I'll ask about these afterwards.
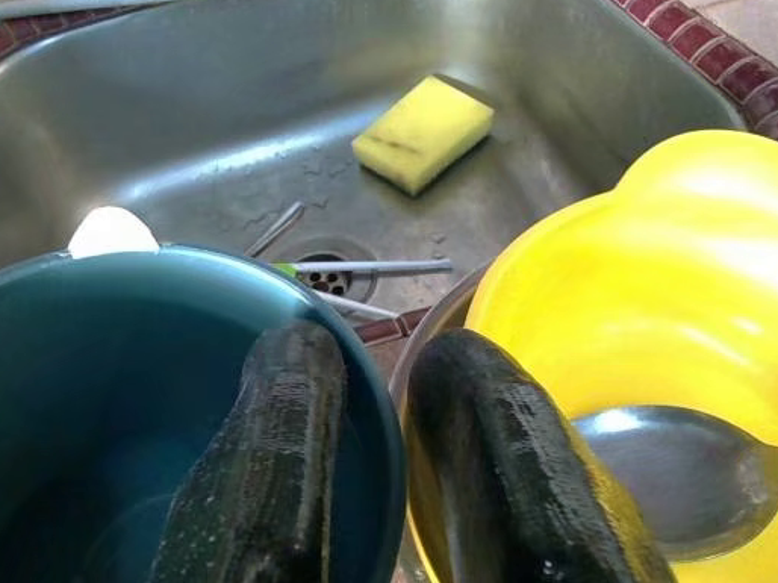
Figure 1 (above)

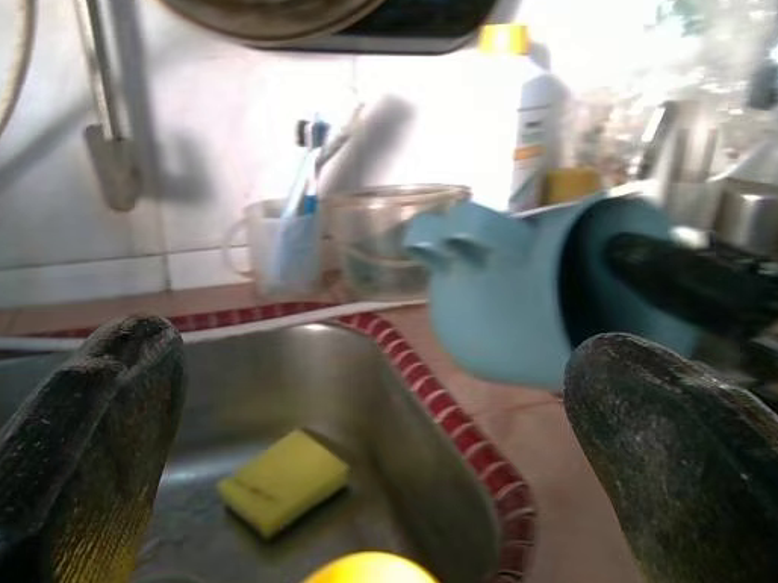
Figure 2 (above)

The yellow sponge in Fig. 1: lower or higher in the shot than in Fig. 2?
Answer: higher
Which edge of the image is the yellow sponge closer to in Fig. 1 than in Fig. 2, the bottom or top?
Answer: top
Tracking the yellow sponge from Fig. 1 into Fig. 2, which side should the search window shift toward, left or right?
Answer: left
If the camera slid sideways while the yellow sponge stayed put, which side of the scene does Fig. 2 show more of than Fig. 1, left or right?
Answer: right
